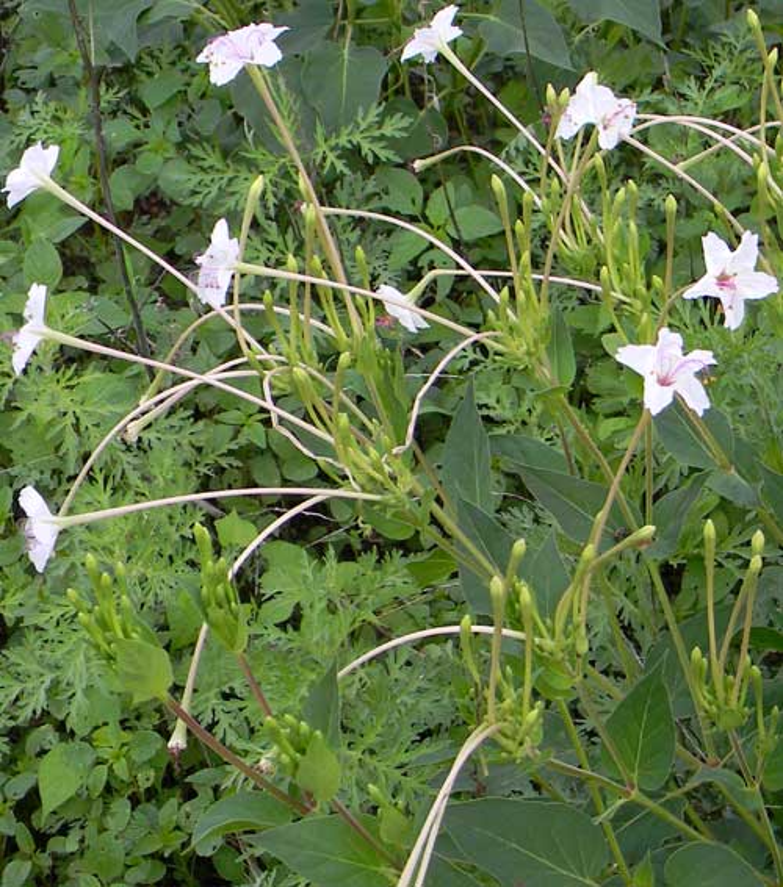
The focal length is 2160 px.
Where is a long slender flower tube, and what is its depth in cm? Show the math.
Pixel: (54, 524)
Opposite edges: (25, 527), (379, 496)
Apparent span = √((379 − 25)² + (527 − 496)²) = 355 px
True span ≈ 11.6 cm
Depth = focal length × true span ÷ apparent span = 2160 × 11.6 ÷ 355 = 70.6 cm
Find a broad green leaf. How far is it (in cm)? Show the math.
Pixel: (528, 842)
Opposite edges: (445, 822), (608, 859)
Apparent span = √((608 − 445)² + (859 − 822)²) = 167 px
True span ≈ 5.4 cm
Depth = focal length × true span ÷ apparent span = 2160 × 5.4 ÷ 167 = 69.8 cm
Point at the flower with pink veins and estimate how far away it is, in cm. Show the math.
Pixel: (732, 276)
Opposite edges: (716, 235), (738, 326)
Apparent span = √((738 − 716)² + (326 − 235)²) = 94 px
True span ≈ 3.0 cm
Depth = focal length × true span ÷ apparent span = 2160 × 3.0 ÷ 94 = 68.9 cm
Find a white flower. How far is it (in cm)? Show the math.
Pixel: (669, 371)
Opposite edges: (624, 346), (708, 398)
Apparent span = √((708 − 624)² + (398 − 346)²) = 99 px
True span ≈ 3.0 cm
Depth = focal length × true span ÷ apparent span = 2160 × 3.0 ÷ 99 = 65.5 cm
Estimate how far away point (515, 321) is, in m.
0.742
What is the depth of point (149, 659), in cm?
66.0
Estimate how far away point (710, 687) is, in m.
0.704
